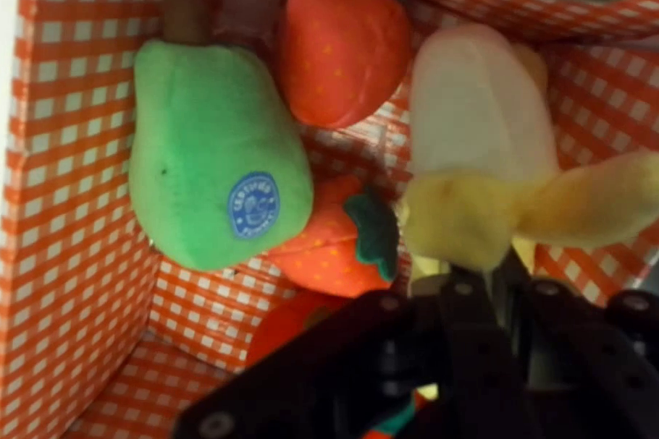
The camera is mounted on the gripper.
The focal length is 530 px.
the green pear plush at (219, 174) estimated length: 8cm
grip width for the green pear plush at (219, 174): 5cm
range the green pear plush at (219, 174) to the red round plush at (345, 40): 6cm
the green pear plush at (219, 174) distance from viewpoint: 16cm
